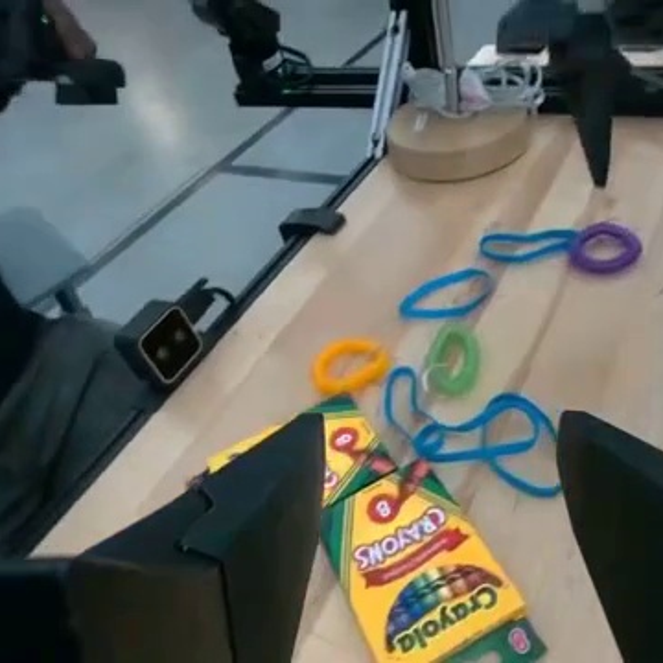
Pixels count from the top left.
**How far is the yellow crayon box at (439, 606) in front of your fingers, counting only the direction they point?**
about 11.9 cm

